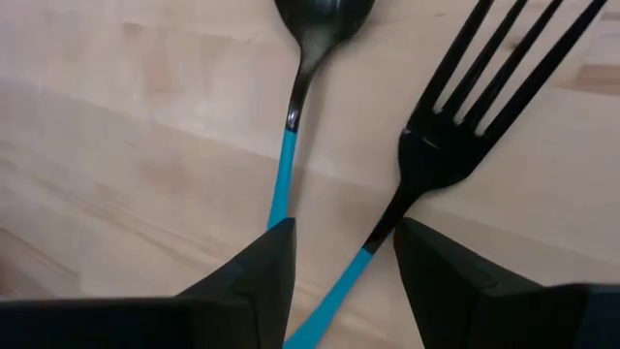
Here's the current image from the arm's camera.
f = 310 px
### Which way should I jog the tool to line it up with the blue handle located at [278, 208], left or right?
left

